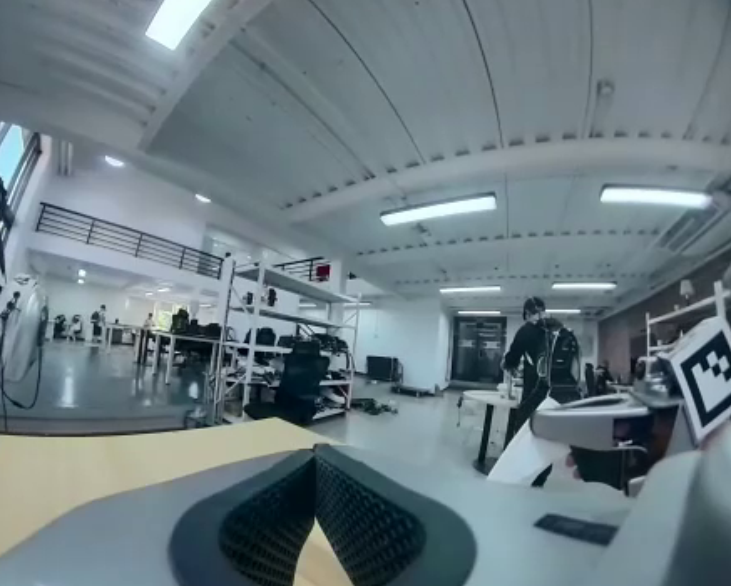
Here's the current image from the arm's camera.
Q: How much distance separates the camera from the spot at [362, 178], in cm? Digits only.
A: 254.0
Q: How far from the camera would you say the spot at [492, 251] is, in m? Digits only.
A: 3.992
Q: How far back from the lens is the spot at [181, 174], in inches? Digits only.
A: 75.9
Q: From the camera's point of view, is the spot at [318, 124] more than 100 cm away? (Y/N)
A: Y
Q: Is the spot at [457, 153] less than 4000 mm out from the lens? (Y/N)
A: Y
